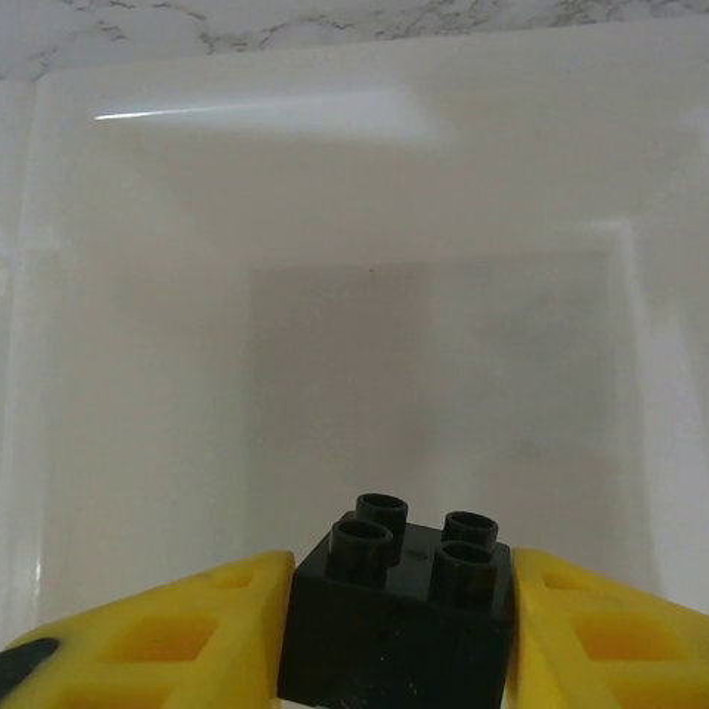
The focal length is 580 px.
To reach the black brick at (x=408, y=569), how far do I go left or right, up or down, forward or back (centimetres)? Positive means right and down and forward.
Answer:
[0.2, -0.9, -0.6]
